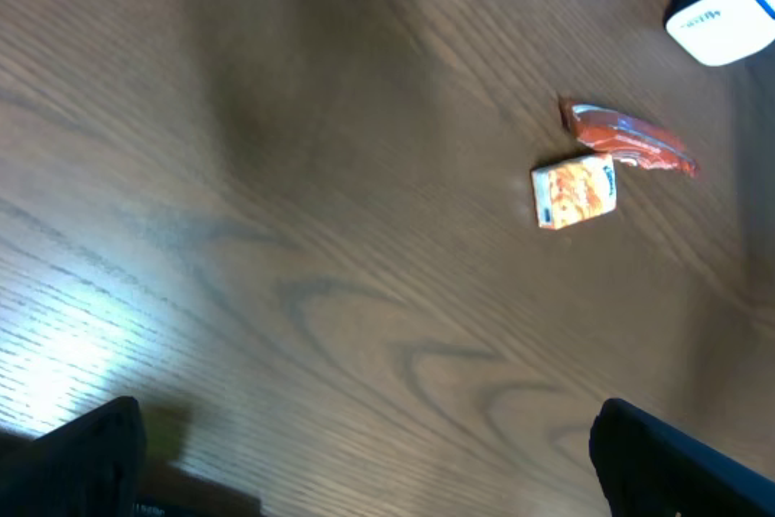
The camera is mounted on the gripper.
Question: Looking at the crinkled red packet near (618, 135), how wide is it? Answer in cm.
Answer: 4.2

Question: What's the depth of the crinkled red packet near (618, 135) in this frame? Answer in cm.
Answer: 42.6

